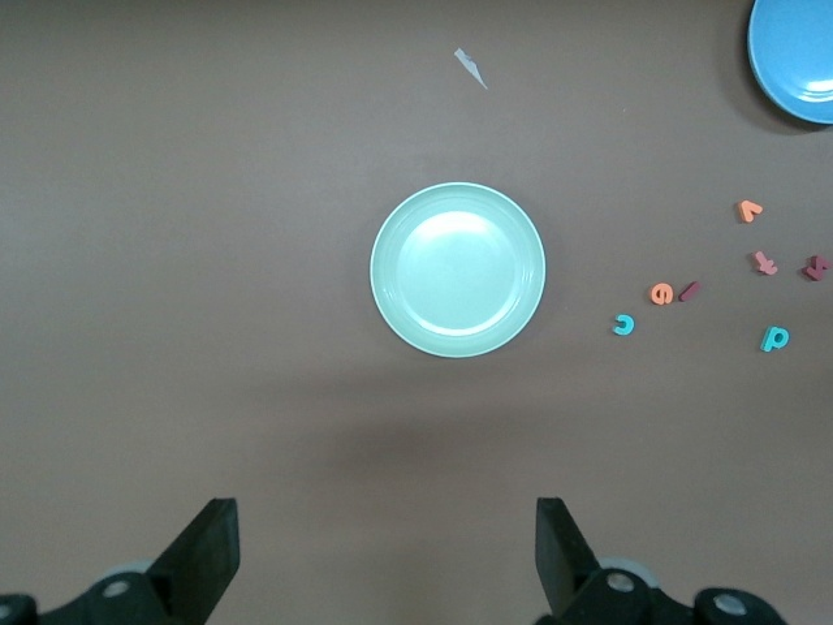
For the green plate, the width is 197 mm.
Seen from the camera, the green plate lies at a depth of 585 mm.
